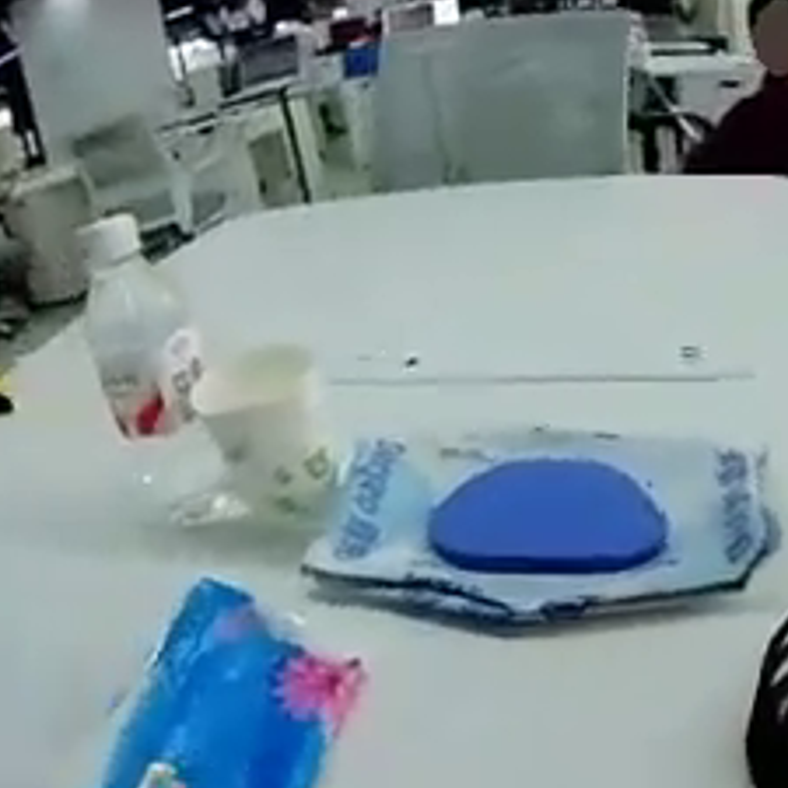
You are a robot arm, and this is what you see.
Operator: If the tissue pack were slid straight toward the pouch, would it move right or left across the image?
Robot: Right
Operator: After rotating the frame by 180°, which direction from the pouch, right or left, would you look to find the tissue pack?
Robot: Right
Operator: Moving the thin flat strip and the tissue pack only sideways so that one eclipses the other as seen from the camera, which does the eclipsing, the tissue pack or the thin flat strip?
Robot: The tissue pack
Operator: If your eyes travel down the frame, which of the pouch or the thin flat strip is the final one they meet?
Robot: The pouch
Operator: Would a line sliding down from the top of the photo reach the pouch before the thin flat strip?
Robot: No
